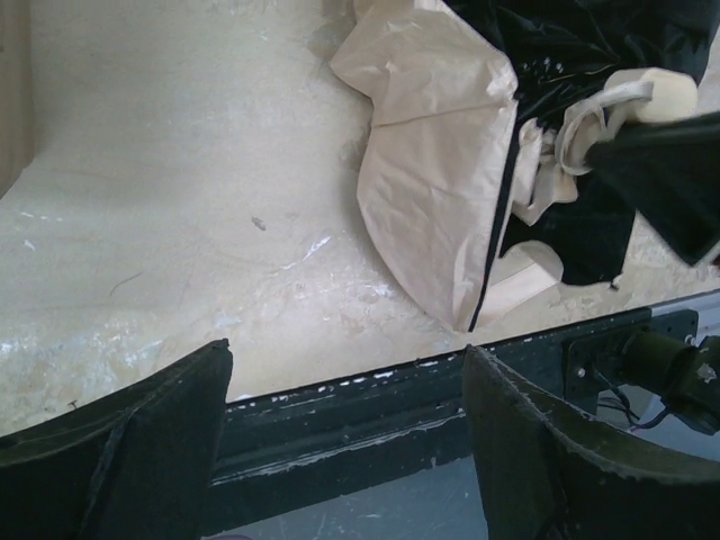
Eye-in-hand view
What is the distance between the camera and the spot at (410, 155)?
a) 121.5 centimeters b) 78.1 centimeters c) 32.3 centimeters d) 50.3 centimeters
c
Would the spot at (12, 329) be more than 40 centimeters from the camera in this shot?
a) No b) Yes
a
Can you measure the spot at (257, 386) to the spot at (686, 314)?
a) 49.9 centimeters b) 80.2 centimeters
a
the depth at the spot at (342, 87)?
a) 18.9 centimeters b) 36.4 centimeters
b
how far is it the spot at (12, 329) to the spot at (510, 313)
a) 87.6 centimeters b) 40.6 centimeters
b
How far are the spot at (342, 87) and the spot at (255, 43) from each other?
a) 3.3 centimeters b) 6.8 centimeters
b
Okay, the spot at (257, 386) versus the spot at (255, 43): which one's closer to the camera?
a) the spot at (255, 43) b) the spot at (257, 386)
a
